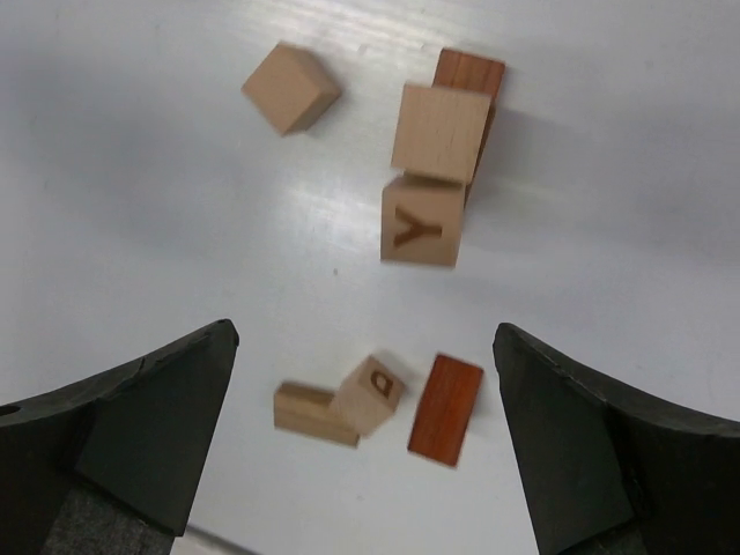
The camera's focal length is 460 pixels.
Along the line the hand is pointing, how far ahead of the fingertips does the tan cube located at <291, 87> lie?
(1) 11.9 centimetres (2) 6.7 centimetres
1
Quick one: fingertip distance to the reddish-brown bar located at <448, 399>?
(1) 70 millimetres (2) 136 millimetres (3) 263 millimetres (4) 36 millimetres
2
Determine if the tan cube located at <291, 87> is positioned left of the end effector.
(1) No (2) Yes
2
